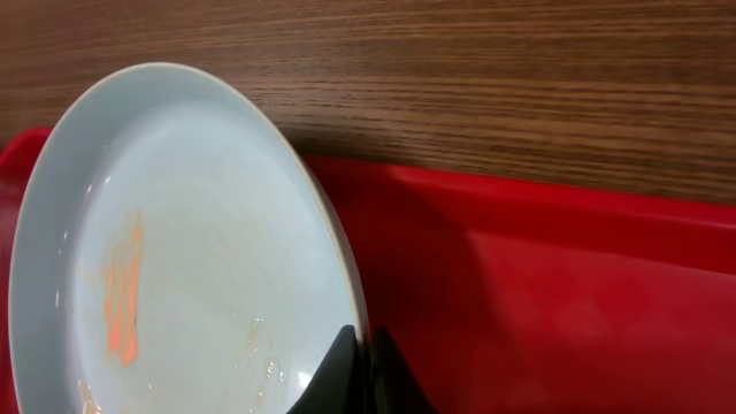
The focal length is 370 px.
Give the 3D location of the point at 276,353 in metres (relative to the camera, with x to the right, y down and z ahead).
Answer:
(-0.029, 0.048, 0.121)

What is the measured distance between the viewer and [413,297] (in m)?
0.123

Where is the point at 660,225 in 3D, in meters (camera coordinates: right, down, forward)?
(0.071, 0.005, 0.088)

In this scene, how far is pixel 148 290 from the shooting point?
0.492ft

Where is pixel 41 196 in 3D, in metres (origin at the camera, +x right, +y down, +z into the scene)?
(-0.139, -0.004, 0.159)

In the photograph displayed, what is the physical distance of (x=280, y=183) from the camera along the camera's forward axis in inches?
4.78

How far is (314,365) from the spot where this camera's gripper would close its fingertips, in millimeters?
28

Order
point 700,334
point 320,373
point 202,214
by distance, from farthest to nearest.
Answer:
1. point 202,214
2. point 700,334
3. point 320,373

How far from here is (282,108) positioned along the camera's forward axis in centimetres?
15.4

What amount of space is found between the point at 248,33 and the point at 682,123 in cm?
16.2

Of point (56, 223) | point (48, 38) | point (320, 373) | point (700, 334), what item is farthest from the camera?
point (48, 38)

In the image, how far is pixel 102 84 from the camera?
135 mm

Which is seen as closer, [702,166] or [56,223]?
[702,166]

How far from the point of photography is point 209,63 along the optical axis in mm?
173

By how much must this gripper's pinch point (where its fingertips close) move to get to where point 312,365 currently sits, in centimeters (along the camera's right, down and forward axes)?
(-1.6, 1.4, 2.0)

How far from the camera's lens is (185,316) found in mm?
141

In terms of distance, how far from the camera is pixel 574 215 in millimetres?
96

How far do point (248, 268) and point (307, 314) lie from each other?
2.8 centimetres

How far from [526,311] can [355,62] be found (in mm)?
105

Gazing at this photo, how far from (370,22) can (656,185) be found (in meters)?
0.108

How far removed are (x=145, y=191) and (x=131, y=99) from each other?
0.119ft

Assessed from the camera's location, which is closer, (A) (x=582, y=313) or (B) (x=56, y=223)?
(A) (x=582, y=313)

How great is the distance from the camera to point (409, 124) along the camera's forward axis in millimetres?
131

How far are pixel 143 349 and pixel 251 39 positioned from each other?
13.9cm

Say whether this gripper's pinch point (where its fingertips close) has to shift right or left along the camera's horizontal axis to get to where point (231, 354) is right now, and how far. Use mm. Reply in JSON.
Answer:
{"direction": "left", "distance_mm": 46}

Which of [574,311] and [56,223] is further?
[56,223]

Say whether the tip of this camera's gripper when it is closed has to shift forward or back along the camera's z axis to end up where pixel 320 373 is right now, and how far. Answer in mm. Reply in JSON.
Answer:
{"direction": "back", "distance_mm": 27}
